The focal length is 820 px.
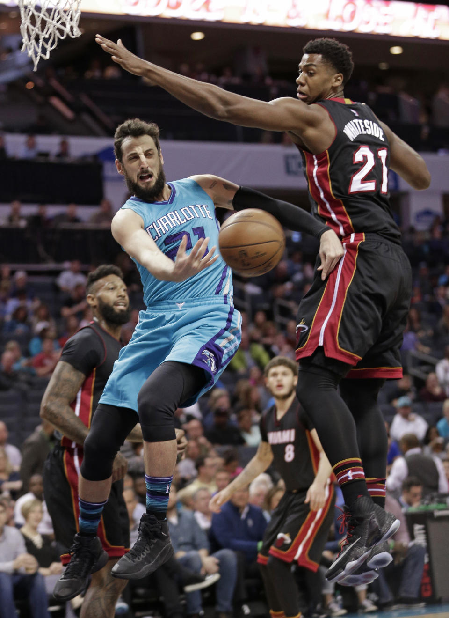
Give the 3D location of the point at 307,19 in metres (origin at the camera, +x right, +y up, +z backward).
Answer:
(2.29, 7.97, -22.48)

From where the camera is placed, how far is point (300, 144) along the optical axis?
448 cm

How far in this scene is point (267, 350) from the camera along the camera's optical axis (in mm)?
15672

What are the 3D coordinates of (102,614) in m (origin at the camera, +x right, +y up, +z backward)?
(-0.78, -1.96, -5.25)

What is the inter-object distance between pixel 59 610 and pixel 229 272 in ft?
14.6

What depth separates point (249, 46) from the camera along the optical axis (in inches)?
1038

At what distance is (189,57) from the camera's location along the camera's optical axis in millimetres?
27281

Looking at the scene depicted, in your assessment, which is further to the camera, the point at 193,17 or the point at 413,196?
the point at 413,196

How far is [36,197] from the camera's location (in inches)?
731

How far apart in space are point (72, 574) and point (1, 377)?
8.10m

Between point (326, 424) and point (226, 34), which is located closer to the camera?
point (326, 424)

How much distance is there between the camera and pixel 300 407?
280 inches

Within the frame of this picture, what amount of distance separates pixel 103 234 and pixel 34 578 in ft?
35.1

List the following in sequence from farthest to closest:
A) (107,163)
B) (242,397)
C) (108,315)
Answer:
(107,163) > (242,397) > (108,315)

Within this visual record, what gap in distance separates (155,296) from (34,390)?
8185 mm

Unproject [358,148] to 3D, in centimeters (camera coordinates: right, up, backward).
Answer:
(72, 86, -439)

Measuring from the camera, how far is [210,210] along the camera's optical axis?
4.81 m

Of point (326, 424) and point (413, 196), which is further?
point (413, 196)

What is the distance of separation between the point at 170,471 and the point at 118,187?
16.7 meters

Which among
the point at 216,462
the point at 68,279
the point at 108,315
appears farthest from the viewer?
the point at 68,279

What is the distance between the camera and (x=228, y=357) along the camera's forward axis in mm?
4570

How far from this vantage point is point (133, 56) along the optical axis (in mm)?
3982

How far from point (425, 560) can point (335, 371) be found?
554cm
